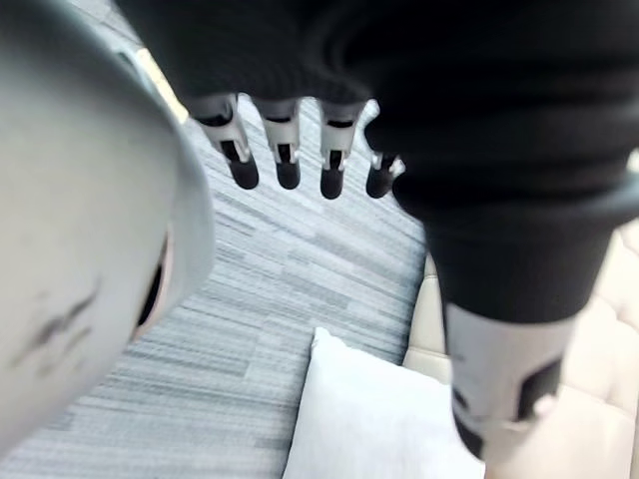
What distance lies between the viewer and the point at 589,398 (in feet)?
1.724

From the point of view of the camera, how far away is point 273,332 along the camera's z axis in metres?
0.620

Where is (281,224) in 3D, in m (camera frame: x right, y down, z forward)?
(-0.098, -0.054, 0.642)

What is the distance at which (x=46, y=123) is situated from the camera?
7.0 cm

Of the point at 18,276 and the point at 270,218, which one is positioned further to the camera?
the point at 270,218

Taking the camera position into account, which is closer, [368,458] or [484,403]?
[484,403]

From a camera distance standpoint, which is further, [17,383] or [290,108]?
[290,108]

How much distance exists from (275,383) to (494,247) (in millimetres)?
641

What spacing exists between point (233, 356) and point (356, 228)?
1.313 feet

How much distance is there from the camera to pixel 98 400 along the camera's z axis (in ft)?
1.529

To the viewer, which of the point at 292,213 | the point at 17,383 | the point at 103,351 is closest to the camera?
the point at 17,383

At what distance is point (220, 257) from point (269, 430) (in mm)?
360

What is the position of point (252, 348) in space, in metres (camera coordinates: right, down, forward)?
(-0.148, 0.197, 0.595)

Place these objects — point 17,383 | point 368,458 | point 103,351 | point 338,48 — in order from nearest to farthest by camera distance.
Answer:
point 338,48
point 17,383
point 103,351
point 368,458

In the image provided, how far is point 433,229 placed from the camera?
61mm

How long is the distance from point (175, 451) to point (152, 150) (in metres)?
0.601

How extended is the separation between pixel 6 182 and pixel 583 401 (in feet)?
2.420

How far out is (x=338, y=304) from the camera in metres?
0.708

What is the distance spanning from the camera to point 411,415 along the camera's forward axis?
1.630ft

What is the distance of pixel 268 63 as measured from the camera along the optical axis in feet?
0.215

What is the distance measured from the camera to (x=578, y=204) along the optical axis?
49 mm

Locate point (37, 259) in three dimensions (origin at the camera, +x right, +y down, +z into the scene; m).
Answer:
(-0.068, 0.003, 0.071)

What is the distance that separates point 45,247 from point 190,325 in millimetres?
519
